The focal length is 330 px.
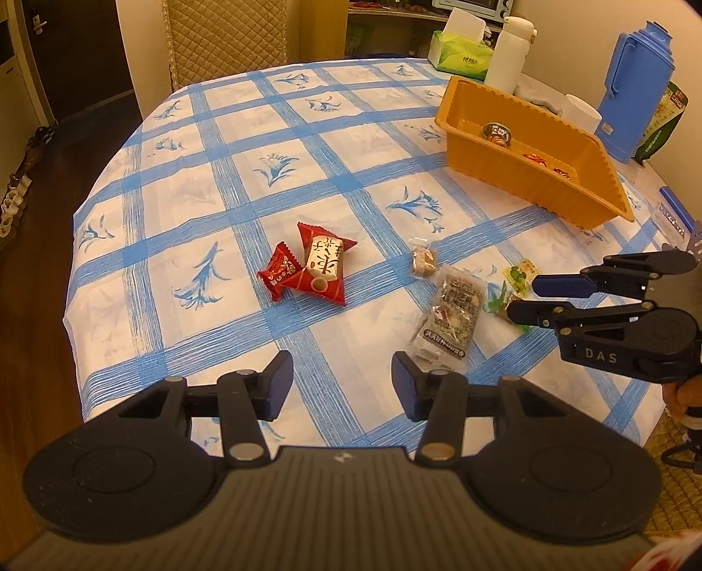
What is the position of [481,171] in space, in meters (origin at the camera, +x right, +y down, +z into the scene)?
(0.164, -0.126, 0.350)

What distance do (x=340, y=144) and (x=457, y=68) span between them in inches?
17.29

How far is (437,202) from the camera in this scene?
13.13 inches

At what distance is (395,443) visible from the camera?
0.657 feet

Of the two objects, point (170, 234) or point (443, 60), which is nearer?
point (170, 234)

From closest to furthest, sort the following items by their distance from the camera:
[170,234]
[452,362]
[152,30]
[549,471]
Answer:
[549,471], [452,362], [170,234], [152,30]

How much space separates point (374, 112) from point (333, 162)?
14.8 centimetres

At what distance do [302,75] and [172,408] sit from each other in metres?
0.582

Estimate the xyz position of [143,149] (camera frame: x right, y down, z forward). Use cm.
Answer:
(-27.3, -17.6, 36.3)

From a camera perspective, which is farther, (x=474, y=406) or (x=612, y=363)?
(x=612, y=363)

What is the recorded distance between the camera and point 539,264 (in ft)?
0.983

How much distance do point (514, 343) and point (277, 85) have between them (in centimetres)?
51.3

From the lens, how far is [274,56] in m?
0.984

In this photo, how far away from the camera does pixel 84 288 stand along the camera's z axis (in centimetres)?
24.2

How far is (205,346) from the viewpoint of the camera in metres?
0.227

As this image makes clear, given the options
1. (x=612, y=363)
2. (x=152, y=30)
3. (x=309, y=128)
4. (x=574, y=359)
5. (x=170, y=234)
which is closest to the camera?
(x=612, y=363)

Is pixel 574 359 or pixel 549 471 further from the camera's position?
pixel 574 359

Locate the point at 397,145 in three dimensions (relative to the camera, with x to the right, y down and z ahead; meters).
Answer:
(0.069, -0.168, 0.389)

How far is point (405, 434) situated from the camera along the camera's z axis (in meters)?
0.204

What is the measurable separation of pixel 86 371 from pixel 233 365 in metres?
0.138

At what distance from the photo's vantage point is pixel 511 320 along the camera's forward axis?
0.255 meters

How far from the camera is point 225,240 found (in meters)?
0.284

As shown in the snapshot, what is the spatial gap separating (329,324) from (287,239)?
91mm
